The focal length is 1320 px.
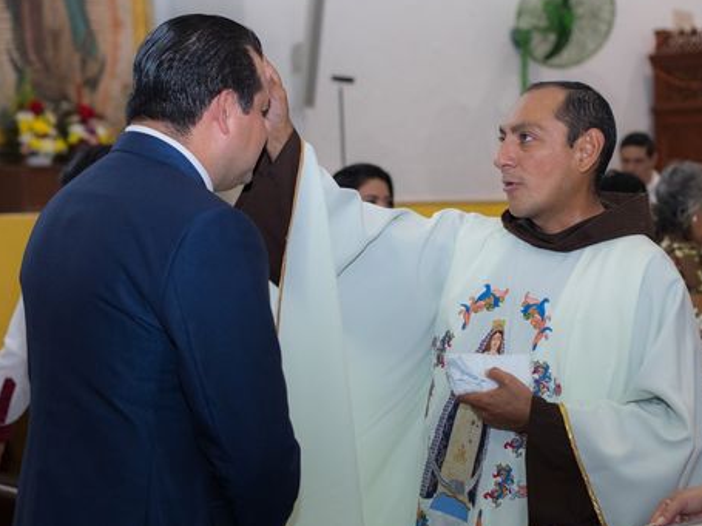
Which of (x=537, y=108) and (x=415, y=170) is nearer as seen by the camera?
(x=537, y=108)

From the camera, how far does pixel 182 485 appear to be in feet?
7.29

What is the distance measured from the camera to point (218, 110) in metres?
2.31

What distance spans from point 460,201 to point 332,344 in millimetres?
6708

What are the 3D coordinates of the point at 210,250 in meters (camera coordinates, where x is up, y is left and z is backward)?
(0.02, 0.23, -2.15)

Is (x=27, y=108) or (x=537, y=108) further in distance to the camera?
(x=27, y=108)

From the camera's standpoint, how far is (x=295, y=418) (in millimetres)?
2899

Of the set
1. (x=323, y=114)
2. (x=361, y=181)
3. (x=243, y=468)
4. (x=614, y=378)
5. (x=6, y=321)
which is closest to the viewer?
(x=243, y=468)

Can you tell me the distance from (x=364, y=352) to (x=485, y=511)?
0.48 meters

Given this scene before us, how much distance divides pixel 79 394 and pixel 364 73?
6.96 m

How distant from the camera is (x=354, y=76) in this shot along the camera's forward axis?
890 cm

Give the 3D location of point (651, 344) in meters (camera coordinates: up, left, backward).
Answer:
(-0.18, -0.66, -2.88)

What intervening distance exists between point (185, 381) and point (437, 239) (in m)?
1.23

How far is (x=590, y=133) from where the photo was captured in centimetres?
304

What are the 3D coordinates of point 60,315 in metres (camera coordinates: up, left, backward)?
(-0.09, 0.49, -2.23)

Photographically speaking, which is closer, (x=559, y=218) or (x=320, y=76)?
(x=559, y=218)

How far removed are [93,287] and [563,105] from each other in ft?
4.34

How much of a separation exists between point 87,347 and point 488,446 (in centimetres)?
115

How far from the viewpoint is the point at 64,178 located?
4.33m

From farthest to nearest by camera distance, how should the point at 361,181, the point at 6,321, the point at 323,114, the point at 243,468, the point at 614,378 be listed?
1. the point at 323,114
2. the point at 6,321
3. the point at 361,181
4. the point at 614,378
5. the point at 243,468

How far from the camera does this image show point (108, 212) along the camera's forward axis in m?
2.22

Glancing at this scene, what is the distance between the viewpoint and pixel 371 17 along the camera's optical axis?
8980mm

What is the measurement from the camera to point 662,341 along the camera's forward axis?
9.36 ft
